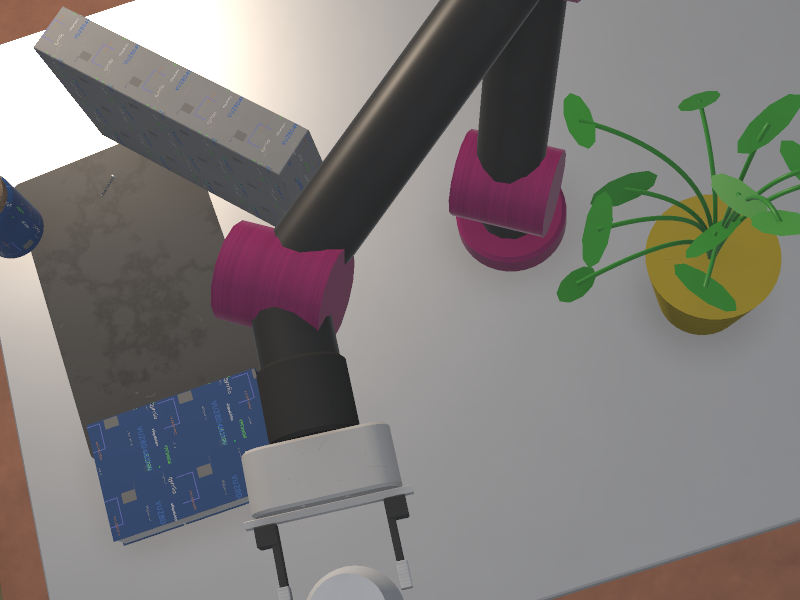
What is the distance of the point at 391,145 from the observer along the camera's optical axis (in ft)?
3.239

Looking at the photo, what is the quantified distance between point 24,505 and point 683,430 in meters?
1.210

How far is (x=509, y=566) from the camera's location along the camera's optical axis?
3.878 ft

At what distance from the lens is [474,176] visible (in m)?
1.161

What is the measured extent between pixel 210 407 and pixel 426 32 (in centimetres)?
44.9

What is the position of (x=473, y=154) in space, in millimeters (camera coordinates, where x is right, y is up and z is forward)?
(68, 135, 1165)

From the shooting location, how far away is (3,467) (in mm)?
2040

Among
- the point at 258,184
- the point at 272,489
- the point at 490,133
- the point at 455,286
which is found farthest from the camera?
the point at 455,286

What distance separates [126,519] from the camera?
3.968ft

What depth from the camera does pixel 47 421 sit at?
128.5 cm

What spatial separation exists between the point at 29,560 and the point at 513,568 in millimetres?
1073

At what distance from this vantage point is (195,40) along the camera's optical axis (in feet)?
4.611

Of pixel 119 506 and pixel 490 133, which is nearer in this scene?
pixel 490 133

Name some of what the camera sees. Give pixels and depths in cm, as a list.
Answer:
- box (180, 118): 115.7 cm

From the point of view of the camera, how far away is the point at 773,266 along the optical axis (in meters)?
1.129

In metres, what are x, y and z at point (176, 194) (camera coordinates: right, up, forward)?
(-0.239, 0.113, 1.346)

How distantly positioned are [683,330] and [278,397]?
456 mm

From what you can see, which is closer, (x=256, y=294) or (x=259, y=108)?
(x=256, y=294)
